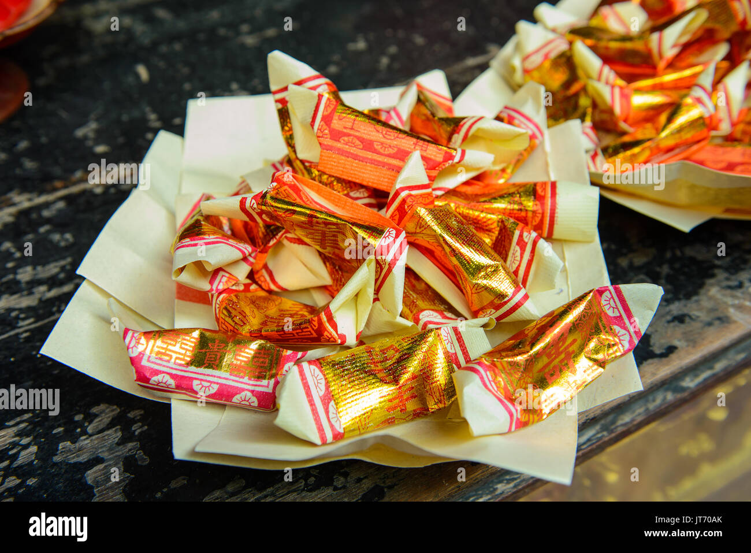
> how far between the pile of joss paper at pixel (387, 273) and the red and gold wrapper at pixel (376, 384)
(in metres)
0.034 m.
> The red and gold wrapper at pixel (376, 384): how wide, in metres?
0.025 m.
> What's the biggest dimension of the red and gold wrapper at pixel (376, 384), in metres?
0.069 m.
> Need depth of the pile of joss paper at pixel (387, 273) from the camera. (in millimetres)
230 mm.
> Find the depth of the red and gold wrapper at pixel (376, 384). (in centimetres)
22.4 cm.
